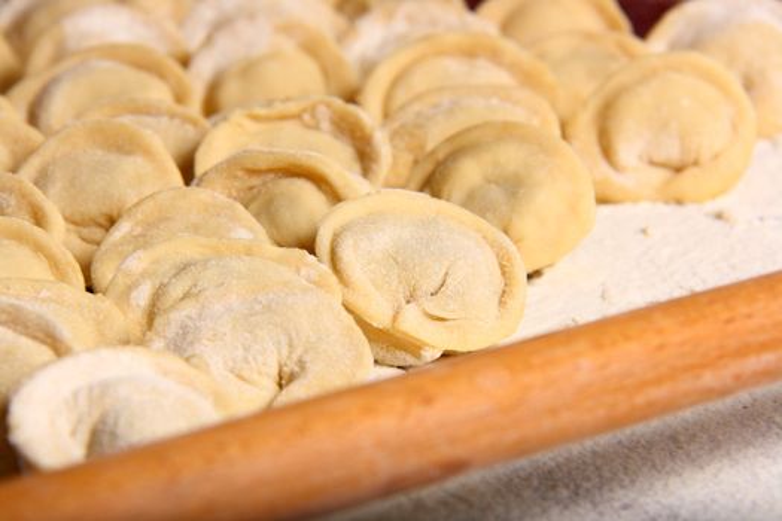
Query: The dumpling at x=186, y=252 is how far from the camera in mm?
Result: Approximately 379 mm.
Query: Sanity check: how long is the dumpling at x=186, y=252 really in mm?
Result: Roughly 42 mm.
